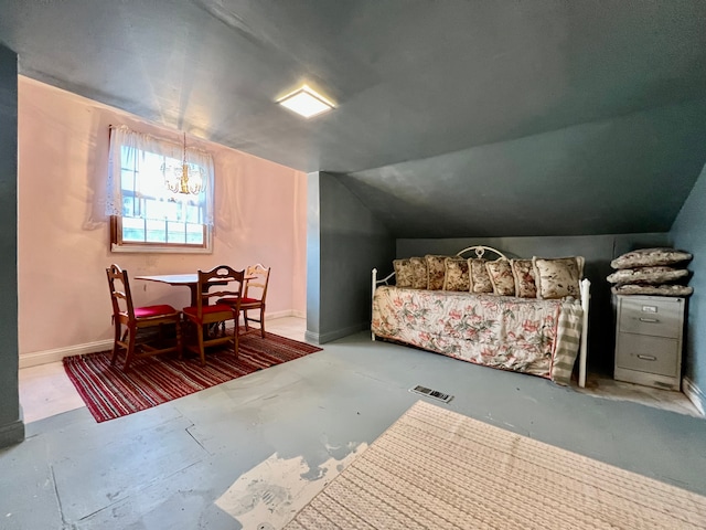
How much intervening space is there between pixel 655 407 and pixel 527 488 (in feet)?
4.91

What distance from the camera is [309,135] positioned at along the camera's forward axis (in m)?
2.44

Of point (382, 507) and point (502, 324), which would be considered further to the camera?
point (502, 324)

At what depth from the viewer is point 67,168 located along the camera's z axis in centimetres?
289

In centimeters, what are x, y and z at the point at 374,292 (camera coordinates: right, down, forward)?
(27, 33, 364)

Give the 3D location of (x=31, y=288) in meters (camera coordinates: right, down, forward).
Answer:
(-2.99, 0.22, 2.73)

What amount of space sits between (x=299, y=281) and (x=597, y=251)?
405 centimetres

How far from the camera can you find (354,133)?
237 centimetres

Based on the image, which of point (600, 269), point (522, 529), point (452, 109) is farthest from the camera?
point (600, 269)

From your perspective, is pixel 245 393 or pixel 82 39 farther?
pixel 245 393

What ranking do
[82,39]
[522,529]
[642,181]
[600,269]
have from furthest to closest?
1. [600,269]
2. [642,181]
3. [82,39]
4. [522,529]

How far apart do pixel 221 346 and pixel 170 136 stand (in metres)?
2.59

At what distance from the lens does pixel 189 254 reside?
3.78 meters

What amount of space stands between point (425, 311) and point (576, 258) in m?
1.62

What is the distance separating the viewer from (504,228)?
11.4 ft

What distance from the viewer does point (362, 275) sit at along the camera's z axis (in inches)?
158

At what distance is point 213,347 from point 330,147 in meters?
2.53

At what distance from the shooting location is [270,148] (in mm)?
2793

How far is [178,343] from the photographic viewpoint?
291cm

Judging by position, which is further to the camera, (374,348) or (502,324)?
(374,348)

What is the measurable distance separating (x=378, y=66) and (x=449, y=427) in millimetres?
2112

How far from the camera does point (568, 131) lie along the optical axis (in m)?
2.16

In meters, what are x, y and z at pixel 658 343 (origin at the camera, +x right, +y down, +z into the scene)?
(2.43, 0.63, 2.34)
